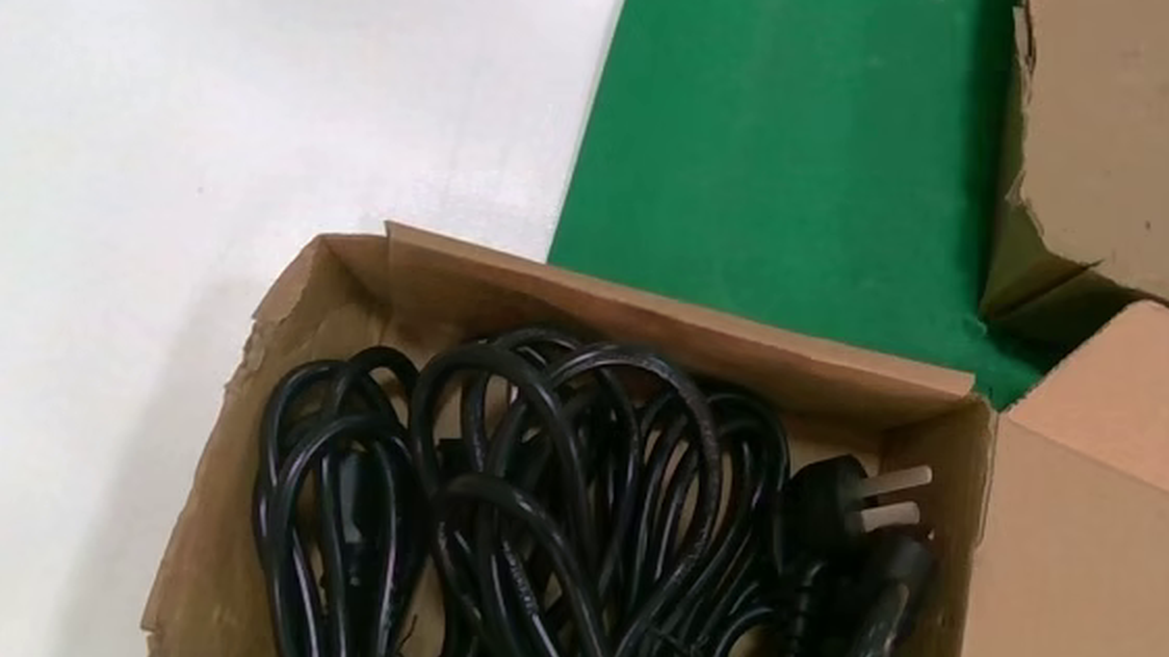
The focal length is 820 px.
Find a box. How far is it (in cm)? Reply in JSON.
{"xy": [1107, 144], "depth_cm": 32.8}
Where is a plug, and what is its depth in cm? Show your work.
Location: (833, 497)
Edge pixels: (785, 507), (918, 507)
Size in the image = 918 - 785 = 133 px
Actual size ≈ 3.8 cm
Distance from the camera = focal length · actual size / size in the image = 820 · 3.8 / 133 = 23.4 cm
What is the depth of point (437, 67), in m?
0.306
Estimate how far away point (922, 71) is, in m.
0.325
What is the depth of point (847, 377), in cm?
24.1
